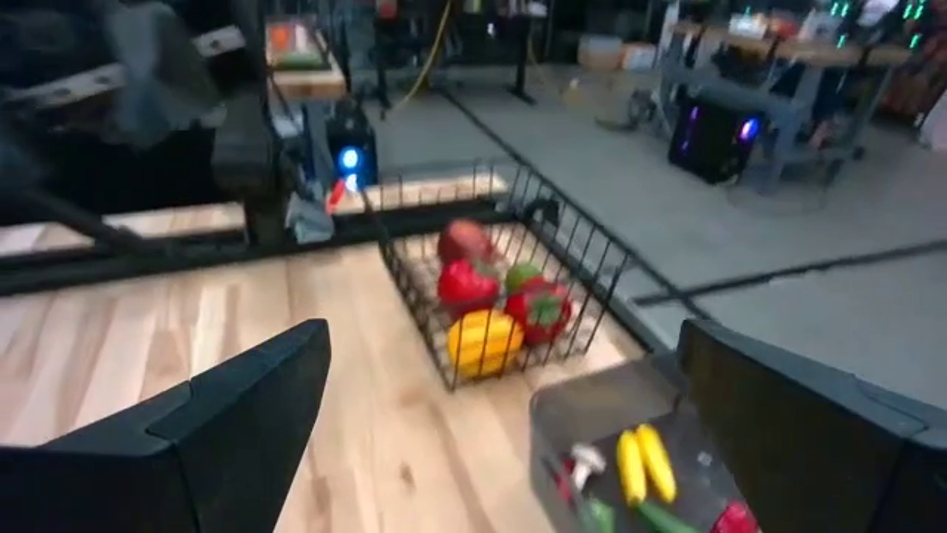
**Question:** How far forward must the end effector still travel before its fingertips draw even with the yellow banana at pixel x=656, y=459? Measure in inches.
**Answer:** 8.3 in ahead.

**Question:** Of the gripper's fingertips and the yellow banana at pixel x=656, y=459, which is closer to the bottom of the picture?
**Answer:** The yellow banana at pixel x=656, y=459 is closer to the bottom edge than the gripper's fingertips.

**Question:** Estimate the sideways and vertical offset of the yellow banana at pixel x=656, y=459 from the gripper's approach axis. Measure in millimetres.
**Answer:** Aligning the claw with the yellow banana at pixel x=656, y=459 in the tool frame takes 137 mm to the right and 228 mm down.

